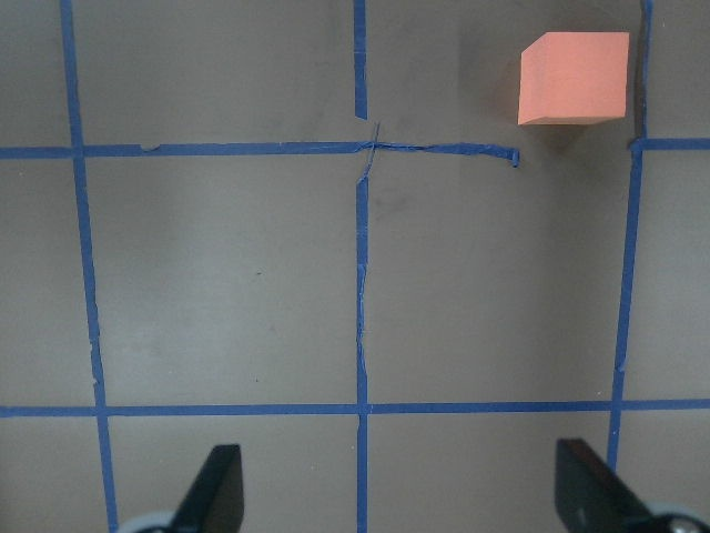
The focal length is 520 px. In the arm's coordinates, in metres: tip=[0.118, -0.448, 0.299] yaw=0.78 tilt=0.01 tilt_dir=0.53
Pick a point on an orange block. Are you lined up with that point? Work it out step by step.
Orange block: at (574, 76)
Spot straight below the gripper: (370, 296)
Offset right in the image ≈ 0.150 m
Offset up in the image ≈ 0.171 m
Image right, in the arm's axes = (cos(yaw), sin(yaw)) = (cos(0.78), sin(0.78)) = (0.711, 0.703)
Image up, in the arm's axes = (-sin(yaw), cos(yaw)) = (-0.703, 0.711)
Move = offset right × image right + offset up × image up = 0.150 × (0.711, 0.703) + 0.171 × (-0.703, 0.711) = (-0.014, 0.227) m
New position = tip + move = (0.118, -0.448) + (-0.014, 0.227) = (0.104, -0.221) m
Length of the move = √((-0.014)² + 0.227²) = 0.227 m
Lined up (within 0.02 m)? 0.227 ≥ 0.02, so no
